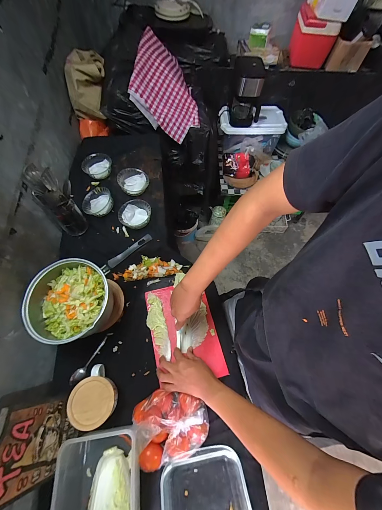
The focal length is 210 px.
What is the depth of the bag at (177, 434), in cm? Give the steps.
Opposite edges: (158, 389), (158, 469)
Physical size: about 18.5 cm
Apparent size = 469 - 389 = 80 px
Depth = focal length * physical size / apparent size = 210 * 18.5 / 80 = 48.6 cm
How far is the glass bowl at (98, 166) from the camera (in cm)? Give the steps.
Opposite edges: (81, 166), (111, 166)
Physical size: about 11.7 cm
Apparent size = 111 - 81 = 30 px
Depth = focal length * physical size / apparent size = 210 * 11.7 / 30 = 81.9 cm
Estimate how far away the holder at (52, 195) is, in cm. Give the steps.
Opposite edges: (28, 164), (85, 232)
Physical size: about 26.2 cm
Apparent size = sqrt((85 - 28)^2 + (232 - 164)^2) = 89 px
Depth = focal length * physical size / apparent size = 210 * 26.2 / 89 = 61.8 cm
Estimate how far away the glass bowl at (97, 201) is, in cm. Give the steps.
Opposite edges: (82, 202), (113, 202)
Physical size: about 10.9 cm
Apparent size = 113 - 82 = 31 px
Depth = focal length * physical size / apparent size = 210 * 10.9 / 31 = 73.8 cm
